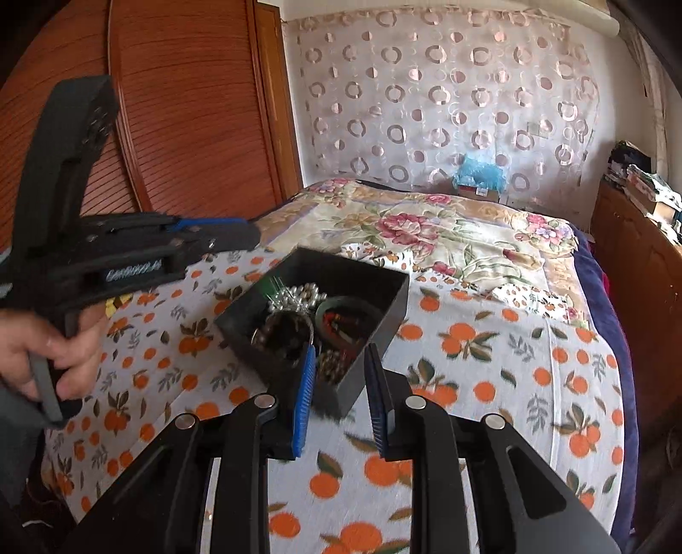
Q: depth check: the spot at column 449, row 210 vs the spot at column 448, row 128, which is farther
A: The more distant is the spot at column 448, row 128.
Q: depth check: the spot at column 197, row 108 vs the spot at column 416, row 69, which is farther
A: The more distant is the spot at column 416, row 69.
Q: depth check: the spot at column 530, row 427 vs the spot at column 351, row 282, which is farther
A: The more distant is the spot at column 351, row 282.
Q: Distance, the spot at column 416, row 69 to the spot at column 530, row 427 in meters?
A: About 2.001m, straight-line.
Q: Along the viewing direction, how far away is the spot at column 273, row 338 in meters?
A: 0.241m, roughly.
Q: how far apart the spot at column 197, row 108 and the spot at column 449, row 210
Answer in meters.
A: Best guess: 1.156m.
Q: Distance between the spot at column 351, row 282 and the spot at column 273, row 338 please
Answer in meters.
A: About 0.093m.
